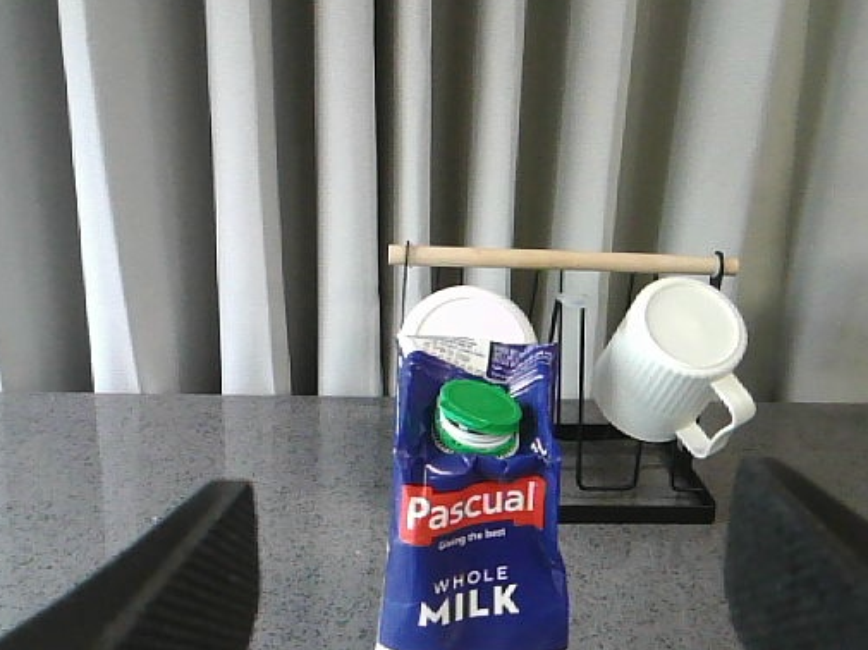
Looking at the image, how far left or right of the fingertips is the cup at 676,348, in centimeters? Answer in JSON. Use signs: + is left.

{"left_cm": -11.0}

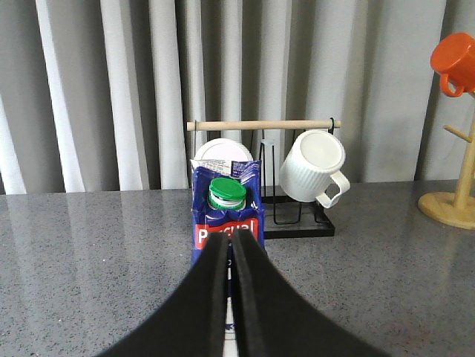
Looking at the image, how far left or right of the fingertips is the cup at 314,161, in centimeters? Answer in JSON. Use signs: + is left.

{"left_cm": -11.6}

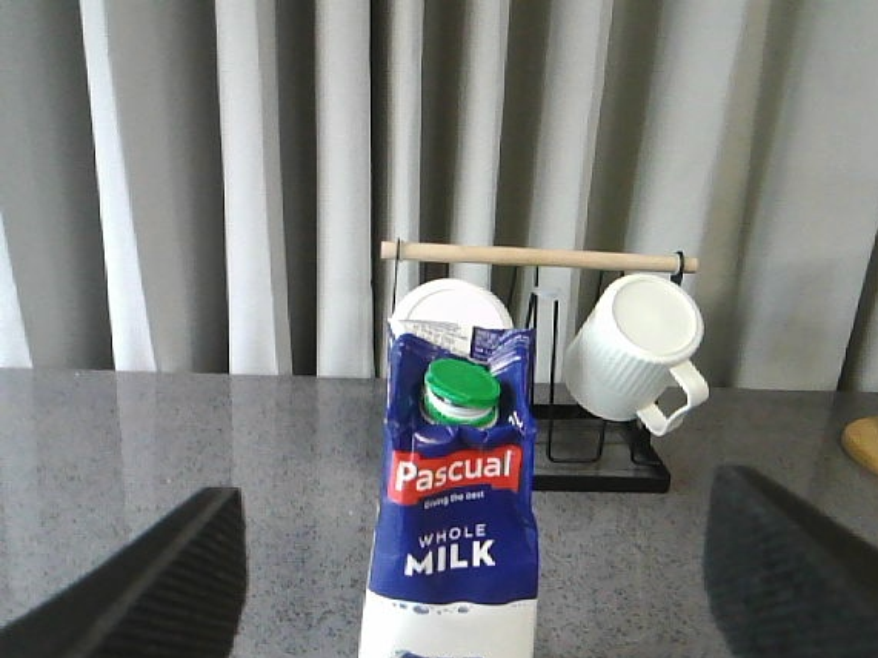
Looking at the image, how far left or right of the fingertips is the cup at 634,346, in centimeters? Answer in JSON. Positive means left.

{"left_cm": -10.3}

